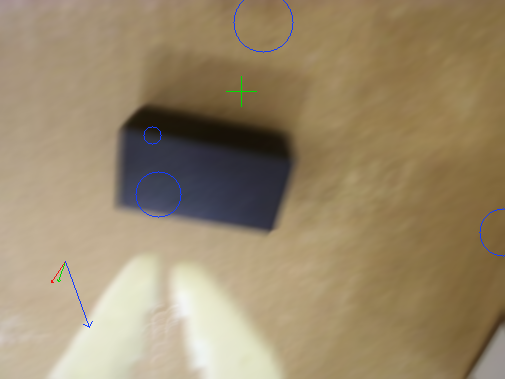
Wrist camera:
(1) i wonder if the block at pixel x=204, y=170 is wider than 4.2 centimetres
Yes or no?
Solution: no
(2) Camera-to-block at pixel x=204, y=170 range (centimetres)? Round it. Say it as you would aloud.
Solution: thirteen centimetres
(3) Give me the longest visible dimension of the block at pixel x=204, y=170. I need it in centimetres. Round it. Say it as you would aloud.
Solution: three centimetres
